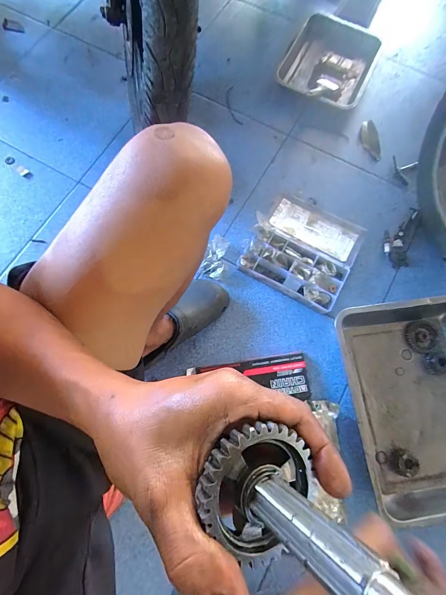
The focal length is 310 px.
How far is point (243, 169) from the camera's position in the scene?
782mm

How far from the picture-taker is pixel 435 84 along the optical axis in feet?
2.95

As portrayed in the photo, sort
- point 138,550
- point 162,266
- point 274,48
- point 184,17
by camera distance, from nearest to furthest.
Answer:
point 162,266
point 184,17
point 138,550
point 274,48

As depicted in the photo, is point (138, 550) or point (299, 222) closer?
point (138, 550)

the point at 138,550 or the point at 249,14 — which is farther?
the point at 249,14

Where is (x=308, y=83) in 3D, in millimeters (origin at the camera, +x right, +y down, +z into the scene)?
(240, -599, 856)

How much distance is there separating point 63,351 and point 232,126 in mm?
789

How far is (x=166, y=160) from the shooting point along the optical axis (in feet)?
0.74

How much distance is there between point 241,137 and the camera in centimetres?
80.5

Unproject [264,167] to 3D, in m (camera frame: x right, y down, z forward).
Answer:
(0.106, -0.335, 0.786)

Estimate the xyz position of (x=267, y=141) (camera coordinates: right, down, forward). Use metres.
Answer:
(0.118, -0.413, 0.812)

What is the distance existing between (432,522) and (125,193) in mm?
699

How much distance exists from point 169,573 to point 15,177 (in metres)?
0.93

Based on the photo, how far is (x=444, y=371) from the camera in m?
0.64

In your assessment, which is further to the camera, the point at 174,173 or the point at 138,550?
the point at 138,550

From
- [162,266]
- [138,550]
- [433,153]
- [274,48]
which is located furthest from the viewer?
[274,48]

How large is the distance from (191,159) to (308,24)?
1.00m

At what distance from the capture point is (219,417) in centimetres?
15.2

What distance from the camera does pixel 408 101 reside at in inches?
34.26

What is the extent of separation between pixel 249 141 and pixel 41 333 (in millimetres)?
753

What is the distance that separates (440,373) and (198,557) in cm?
70.8

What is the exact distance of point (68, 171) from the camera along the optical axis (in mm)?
790

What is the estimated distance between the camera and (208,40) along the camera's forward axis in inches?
35.85
